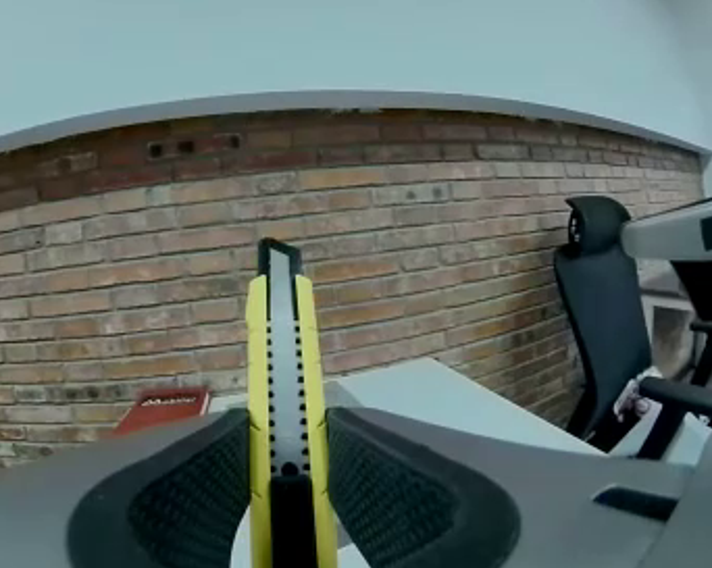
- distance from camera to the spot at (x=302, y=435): 10.9 centimetres.
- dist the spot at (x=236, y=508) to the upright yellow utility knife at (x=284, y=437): 3.0 centimetres.
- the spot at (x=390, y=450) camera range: 8.2 centimetres.
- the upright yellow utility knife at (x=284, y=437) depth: 10.6 centimetres.
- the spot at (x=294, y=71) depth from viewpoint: 54.8 centimetres.
